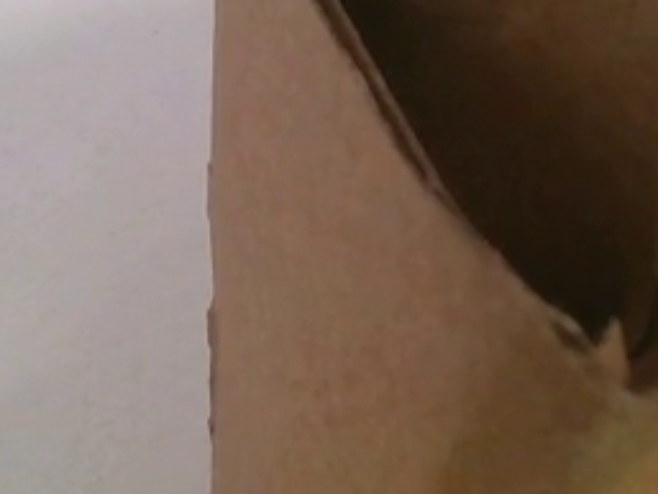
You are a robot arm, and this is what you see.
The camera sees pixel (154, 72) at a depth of 0.179 m.
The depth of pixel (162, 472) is 0.143 m.
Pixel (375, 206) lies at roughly 0.065 m from the camera.
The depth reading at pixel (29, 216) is 0.160 m.
